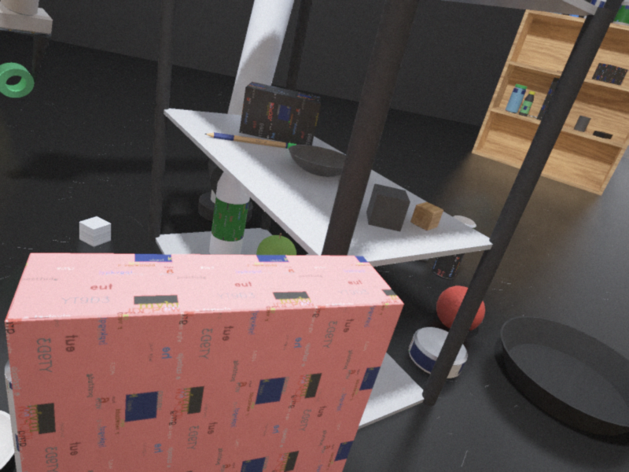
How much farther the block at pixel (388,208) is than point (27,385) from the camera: 26.2 cm.
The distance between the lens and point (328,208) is 48.2 cm.
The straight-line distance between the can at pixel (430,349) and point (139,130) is 121.4 cm.
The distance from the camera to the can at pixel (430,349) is 65.0 cm.
